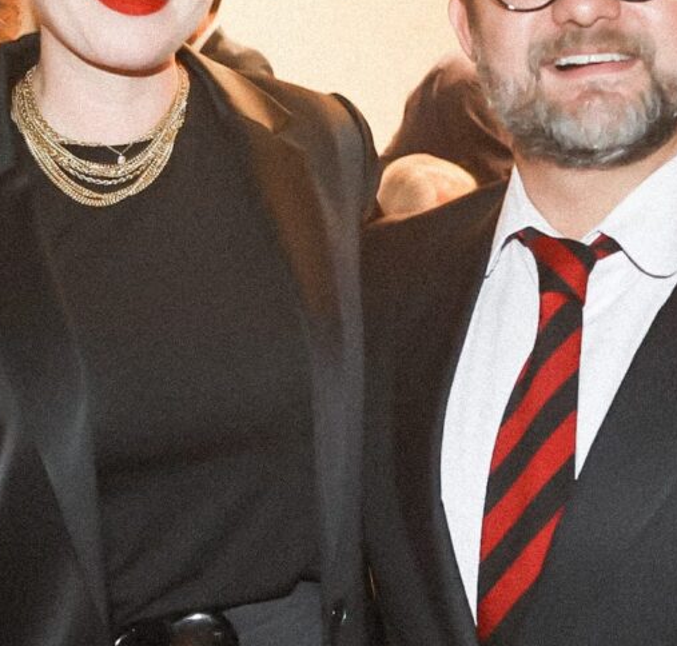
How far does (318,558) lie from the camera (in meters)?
1.66

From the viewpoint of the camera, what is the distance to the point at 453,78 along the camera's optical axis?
4.40m

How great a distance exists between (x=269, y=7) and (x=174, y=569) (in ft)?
23.3

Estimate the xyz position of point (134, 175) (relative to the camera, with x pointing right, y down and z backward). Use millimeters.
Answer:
(-196, -141, -1684)

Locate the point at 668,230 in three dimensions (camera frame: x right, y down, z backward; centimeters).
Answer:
(29, -8, -154)

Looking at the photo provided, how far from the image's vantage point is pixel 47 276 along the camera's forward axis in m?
1.58

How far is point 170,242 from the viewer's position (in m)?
1.67

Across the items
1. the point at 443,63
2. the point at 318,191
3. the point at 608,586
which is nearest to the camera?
the point at 608,586

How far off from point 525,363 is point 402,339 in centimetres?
15

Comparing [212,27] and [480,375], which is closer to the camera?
[480,375]

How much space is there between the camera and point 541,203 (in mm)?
1610

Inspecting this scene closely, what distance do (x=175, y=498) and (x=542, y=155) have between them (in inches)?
18.0

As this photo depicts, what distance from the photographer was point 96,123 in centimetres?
168

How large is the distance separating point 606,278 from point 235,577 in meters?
0.44

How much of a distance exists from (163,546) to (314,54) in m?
6.64

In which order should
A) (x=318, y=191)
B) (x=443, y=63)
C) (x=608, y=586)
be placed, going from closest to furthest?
1. (x=608, y=586)
2. (x=318, y=191)
3. (x=443, y=63)

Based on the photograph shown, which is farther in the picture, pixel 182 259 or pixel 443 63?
pixel 443 63

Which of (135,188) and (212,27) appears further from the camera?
(212,27)

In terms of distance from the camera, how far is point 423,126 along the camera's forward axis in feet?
14.6

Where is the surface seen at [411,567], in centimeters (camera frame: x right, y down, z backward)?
(7, 22, -158)

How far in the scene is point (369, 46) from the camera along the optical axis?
7.53 metres

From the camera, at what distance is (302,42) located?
8.20m

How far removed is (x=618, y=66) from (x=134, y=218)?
1.56 feet
